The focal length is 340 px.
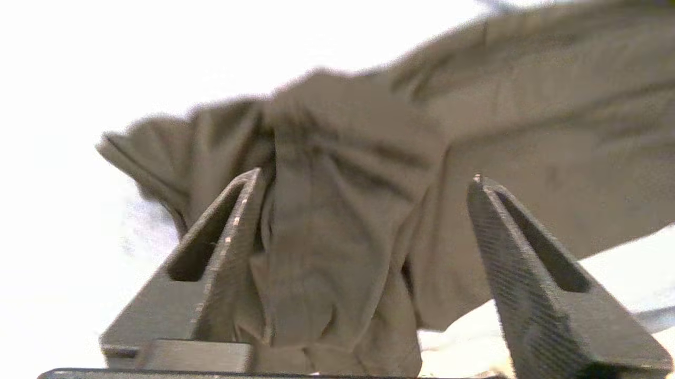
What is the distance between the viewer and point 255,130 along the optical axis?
20.7 centimetres

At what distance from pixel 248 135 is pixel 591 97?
0.25m

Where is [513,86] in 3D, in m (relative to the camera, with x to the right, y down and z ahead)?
(0.130, -0.082, 0.249)

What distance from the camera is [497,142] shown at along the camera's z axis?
0.797 feet

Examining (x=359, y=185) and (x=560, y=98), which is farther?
(x=560, y=98)

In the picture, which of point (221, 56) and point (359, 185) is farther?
point (221, 56)

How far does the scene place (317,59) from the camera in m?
0.26

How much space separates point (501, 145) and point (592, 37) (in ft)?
0.38

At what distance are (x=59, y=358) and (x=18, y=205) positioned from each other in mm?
106

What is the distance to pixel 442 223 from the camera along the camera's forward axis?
23.8 cm

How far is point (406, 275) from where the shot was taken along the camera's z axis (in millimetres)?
231

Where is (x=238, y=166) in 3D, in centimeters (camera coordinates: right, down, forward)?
(-5.9, -1.9, 20.6)

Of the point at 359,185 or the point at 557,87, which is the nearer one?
the point at 359,185

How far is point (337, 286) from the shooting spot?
7.53 inches

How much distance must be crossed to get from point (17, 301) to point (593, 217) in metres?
0.39

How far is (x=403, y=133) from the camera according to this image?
7.67 inches

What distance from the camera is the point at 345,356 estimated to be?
0.21m

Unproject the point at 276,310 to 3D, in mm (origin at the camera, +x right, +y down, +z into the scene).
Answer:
(-33, 63, 189)

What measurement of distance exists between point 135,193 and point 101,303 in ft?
0.25

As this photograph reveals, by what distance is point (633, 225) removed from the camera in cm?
24.4

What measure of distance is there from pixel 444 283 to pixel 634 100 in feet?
0.66
